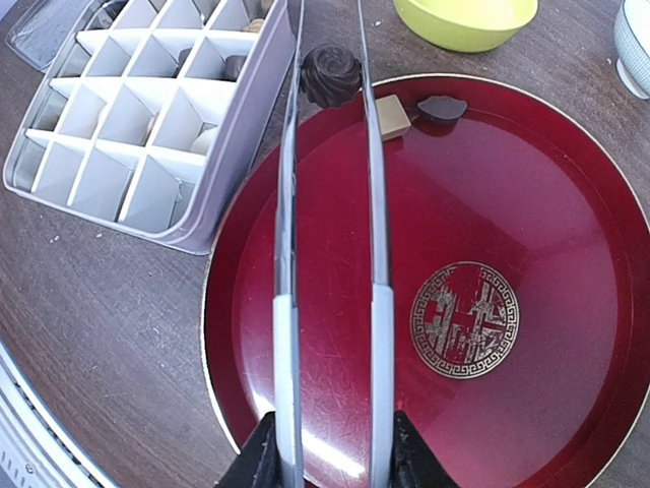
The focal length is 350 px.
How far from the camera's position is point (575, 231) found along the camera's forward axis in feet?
0.633

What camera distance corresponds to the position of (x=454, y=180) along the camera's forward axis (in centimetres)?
20.3

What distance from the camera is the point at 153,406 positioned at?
194 mm

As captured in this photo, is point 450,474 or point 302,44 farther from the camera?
point 302,44

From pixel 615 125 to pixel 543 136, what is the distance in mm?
93

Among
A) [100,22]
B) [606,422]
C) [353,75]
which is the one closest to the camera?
[353,75]

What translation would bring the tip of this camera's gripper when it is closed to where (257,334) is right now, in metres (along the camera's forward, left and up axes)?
(0.102, 0.044, 0.000)

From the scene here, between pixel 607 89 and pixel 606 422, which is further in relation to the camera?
pixel 607 89

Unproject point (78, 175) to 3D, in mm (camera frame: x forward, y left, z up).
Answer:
(167, 152, 40)

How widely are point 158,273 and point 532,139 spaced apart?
0.887 feet

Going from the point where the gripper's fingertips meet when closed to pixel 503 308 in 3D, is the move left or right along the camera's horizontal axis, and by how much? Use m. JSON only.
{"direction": "right", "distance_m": 0.103}

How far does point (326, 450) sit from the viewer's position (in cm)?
18.1

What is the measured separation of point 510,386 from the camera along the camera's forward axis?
0.180 meters

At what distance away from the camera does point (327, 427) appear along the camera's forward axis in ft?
0.602

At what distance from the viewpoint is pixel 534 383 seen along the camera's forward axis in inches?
7.04

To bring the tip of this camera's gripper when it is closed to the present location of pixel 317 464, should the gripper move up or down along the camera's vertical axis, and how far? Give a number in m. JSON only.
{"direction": "down", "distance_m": 0.081}

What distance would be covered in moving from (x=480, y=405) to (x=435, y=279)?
0.084m

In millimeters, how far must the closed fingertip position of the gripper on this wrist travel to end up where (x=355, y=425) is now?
106

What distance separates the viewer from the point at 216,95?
0.585 feet

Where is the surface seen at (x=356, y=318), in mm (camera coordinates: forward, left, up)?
(194, -15, -44)

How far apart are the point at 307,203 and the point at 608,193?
21.2 cm

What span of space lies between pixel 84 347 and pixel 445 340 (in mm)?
251

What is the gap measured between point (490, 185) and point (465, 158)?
0.023 metres

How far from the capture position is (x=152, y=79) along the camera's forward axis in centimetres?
17.7

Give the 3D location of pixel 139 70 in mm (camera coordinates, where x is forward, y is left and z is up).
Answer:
(186, 127, 114)

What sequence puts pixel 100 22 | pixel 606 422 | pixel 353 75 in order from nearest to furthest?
pixel 353 75, pixel 606 422, pixel 100 22
